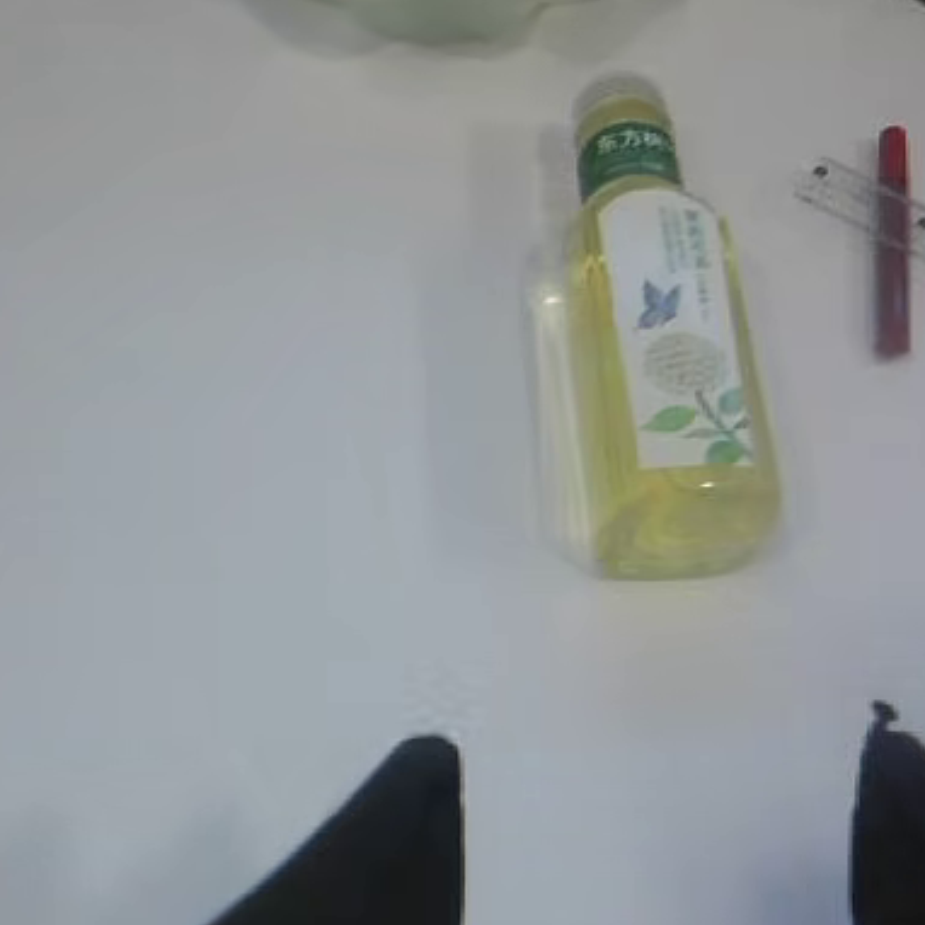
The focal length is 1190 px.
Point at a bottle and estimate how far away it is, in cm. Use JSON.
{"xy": [681, 495], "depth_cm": 37.2}
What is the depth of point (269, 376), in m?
0.433
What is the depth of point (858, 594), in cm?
43.2
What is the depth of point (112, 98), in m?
0.486
